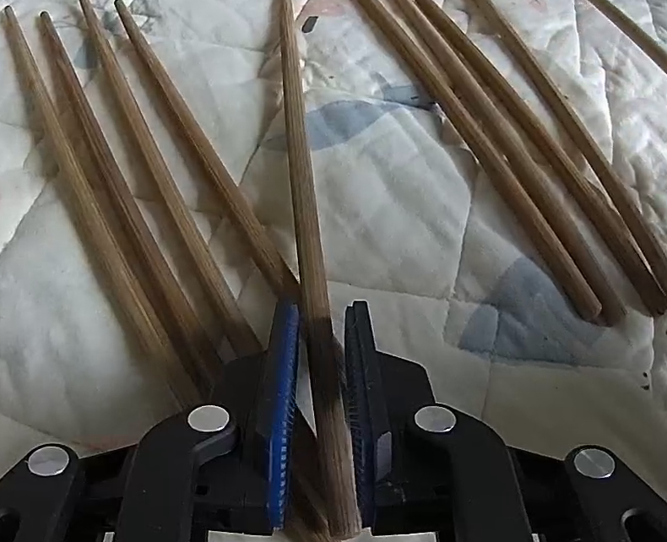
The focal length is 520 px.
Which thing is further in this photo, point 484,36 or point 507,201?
point 484,36

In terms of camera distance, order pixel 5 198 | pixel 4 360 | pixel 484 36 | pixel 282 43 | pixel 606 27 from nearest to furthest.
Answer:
1. pixel 4 360
2. pixel 5 198
3. pixel 282 43
4. pixel 484 36
5. pixel 606 27

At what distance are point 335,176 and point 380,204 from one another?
0.70 inches

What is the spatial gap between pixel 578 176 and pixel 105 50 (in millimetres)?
191

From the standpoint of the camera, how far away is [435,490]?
0.07m

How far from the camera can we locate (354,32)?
0.21m

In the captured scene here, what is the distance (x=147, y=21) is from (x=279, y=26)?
5.9 centimetres

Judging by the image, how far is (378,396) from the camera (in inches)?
3.41

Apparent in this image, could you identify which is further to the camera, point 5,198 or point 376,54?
point 376,54

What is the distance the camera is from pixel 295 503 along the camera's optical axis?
4.62 inches

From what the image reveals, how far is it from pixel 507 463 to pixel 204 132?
14.4 centimetres

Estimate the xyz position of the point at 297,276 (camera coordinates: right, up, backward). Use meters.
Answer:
(-0.010, -0.002, -0.151)

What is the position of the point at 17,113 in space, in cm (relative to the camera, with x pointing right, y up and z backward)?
(-11.9, 5.5, -16.3)

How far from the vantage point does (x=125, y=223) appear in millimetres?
148

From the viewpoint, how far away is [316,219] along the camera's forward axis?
0.506ft

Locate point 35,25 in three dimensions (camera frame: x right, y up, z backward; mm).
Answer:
(-135, 105, -187)

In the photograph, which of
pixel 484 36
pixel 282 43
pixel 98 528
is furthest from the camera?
pixel 484 36

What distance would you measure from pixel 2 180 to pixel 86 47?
0.237ft

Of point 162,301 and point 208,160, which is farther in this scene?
point 208,160

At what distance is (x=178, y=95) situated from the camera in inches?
6.86

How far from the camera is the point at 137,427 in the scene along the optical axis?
4.86 inches

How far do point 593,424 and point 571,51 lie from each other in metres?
0.18

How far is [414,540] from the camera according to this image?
119 millimetres
